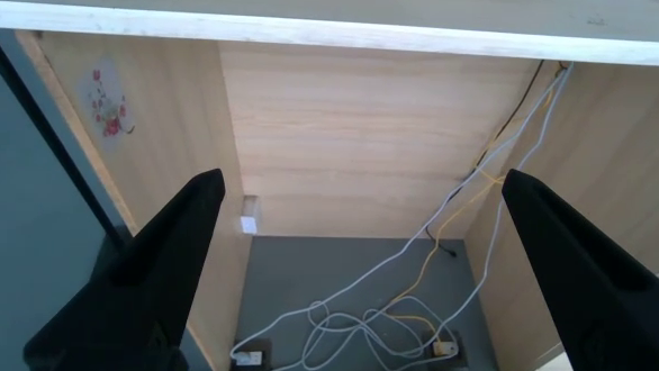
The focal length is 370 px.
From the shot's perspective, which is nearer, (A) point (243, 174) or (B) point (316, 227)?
(A) point (243, 174)

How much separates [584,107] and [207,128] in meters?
0.760

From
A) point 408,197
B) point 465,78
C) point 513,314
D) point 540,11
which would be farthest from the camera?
point 408,197

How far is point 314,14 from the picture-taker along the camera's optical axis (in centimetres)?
20.1

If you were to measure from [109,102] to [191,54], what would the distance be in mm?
373

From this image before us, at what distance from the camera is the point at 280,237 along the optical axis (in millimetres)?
1288

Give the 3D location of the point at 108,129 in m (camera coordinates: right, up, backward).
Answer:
(-0.165, 0.041, -0.291)

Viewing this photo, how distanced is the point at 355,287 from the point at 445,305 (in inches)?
11.27

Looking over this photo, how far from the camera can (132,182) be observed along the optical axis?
338 millimetres

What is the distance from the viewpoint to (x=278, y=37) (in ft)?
0.655

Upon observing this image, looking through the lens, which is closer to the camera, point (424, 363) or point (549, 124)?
point (549, 124)

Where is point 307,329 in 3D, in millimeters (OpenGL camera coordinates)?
(-61, -426, -1097)

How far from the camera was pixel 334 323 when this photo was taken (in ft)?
3.647

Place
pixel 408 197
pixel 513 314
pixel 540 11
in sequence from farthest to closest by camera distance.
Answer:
pixel 408 197, pixel 513 314, pixel 540 11

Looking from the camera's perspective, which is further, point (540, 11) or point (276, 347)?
point (276, 347)

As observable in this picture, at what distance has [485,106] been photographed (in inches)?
36.18

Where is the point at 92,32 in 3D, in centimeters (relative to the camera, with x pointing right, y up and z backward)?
(-12.1, 7.9, -20.1)

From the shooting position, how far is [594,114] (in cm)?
74.8

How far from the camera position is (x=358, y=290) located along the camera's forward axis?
3.875 ft

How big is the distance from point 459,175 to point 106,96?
0.973m

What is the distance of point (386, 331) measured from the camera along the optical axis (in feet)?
3.629

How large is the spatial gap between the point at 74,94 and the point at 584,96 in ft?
2.874

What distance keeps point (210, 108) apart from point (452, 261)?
921 mm
